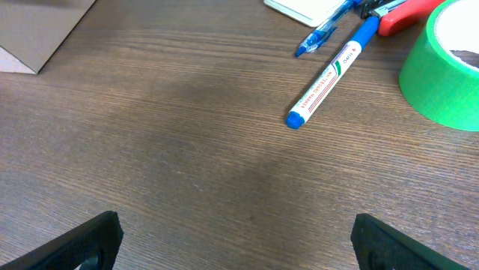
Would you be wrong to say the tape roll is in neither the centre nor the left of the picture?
No.
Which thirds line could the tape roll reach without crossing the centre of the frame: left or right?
Right.
